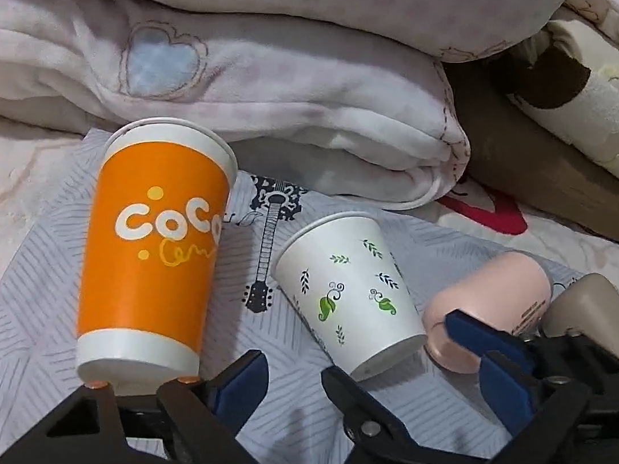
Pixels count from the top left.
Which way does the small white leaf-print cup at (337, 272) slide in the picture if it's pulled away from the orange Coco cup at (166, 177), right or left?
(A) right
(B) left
(A)
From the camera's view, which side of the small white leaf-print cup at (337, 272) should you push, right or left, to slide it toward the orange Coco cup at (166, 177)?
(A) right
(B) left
(A)
